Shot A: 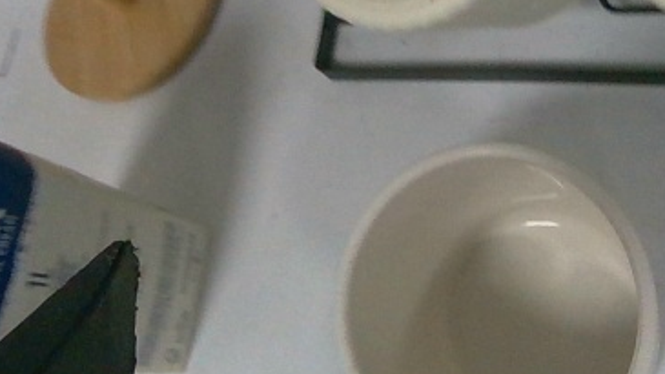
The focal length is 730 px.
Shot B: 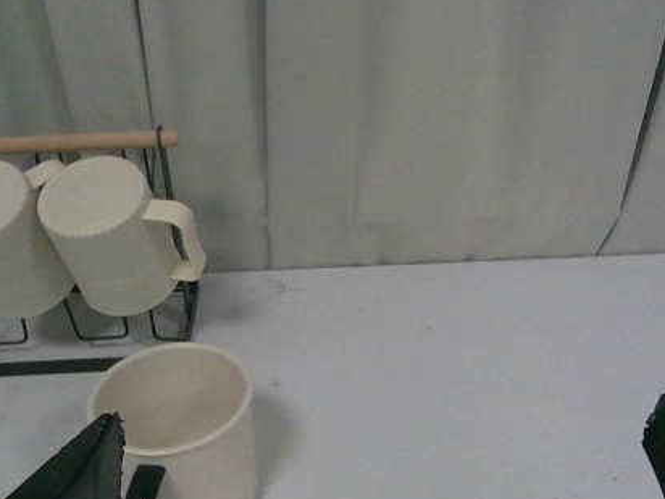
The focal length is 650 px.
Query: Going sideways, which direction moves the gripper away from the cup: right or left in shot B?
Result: Right.
